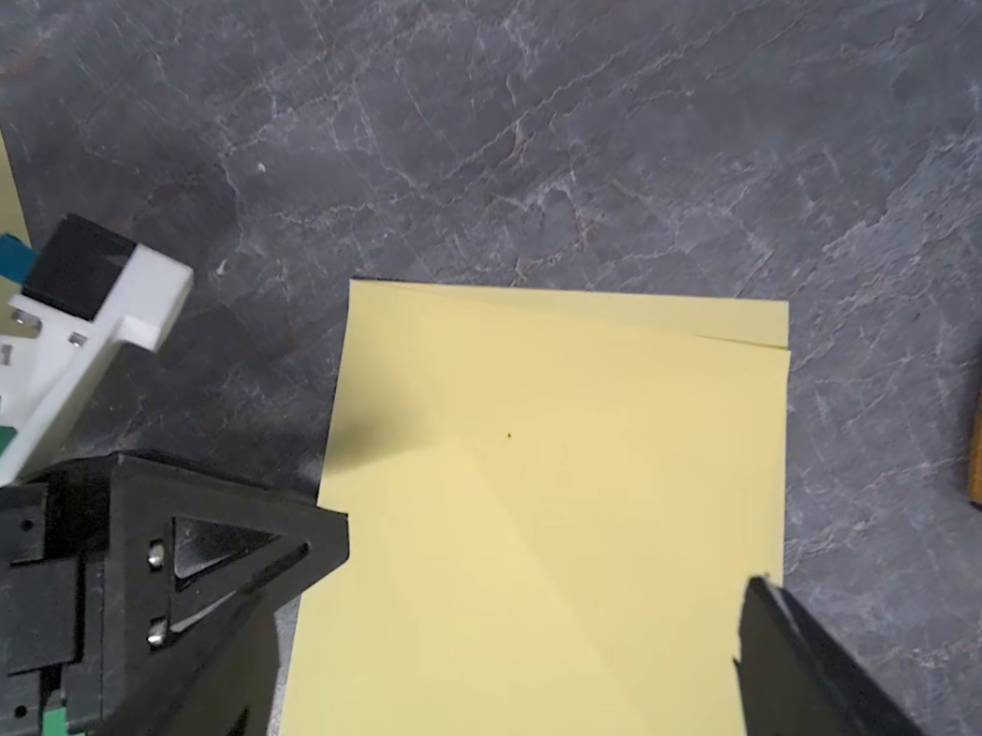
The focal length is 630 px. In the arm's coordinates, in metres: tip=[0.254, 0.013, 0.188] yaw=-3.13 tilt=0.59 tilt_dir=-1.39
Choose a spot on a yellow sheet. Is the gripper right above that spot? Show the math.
Yellow sheet: at (555, 466)
Spot straight below the gripper: (545, 466)
Gap right in the picture ≈ 0.004 m
Gap up in the picture ≈ 0.001 m
Picture right, in the arm's axes = (cos(yaw), sin(yaw)) = (cos(-3.13), sin(-3.13)) = (-1.000, -0.012)
Picture up, in the arm's axes = (-sin(yaw), cos(yaw)) = (0.012, -1.000)
Move = gap right × picture right + gap up × picture up = 0.004 × (-1.000, -0.012) + 0.001 × (0.012, -1.000) = (-0.004, -0.001) m
New position = tip + move = (0.254, 0.013) + (-0.004, -0.001) = (0.250, 0.012) m
Length of the move = √((-0.004)² + (-0.001)²) = 0.004 m
Lined up (within 0.02 m)? 0.004 < 0.02, so yes
